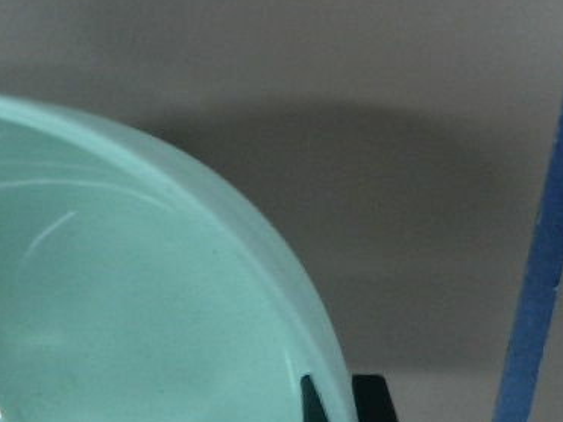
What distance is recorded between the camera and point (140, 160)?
163 millimetres

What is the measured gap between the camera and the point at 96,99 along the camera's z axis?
199 millimetres

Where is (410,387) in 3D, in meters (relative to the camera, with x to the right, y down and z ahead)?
(0.039, 0.053, 0.214)

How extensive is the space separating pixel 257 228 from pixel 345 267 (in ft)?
0.12

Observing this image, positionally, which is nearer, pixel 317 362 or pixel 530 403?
pixel 317 362

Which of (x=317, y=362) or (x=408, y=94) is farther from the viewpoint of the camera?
(x=408, y=94)

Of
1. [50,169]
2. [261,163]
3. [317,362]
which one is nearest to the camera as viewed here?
[317,362]

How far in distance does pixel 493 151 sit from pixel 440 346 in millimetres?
60

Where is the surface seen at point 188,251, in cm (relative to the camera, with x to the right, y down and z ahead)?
(-2.4, 1.0, 18.3)

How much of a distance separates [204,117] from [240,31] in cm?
2.6

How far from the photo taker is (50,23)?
0.637 ft

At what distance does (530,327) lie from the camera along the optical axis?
206mm

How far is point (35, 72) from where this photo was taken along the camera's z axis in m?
0.20

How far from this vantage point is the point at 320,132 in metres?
0.20

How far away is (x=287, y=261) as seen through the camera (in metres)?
0.18

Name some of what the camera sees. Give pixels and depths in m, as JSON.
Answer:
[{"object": "green bowl", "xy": [29, 333], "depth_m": 0.192}]

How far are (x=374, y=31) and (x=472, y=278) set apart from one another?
7.6cm

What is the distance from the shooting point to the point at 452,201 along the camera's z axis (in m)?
0.20
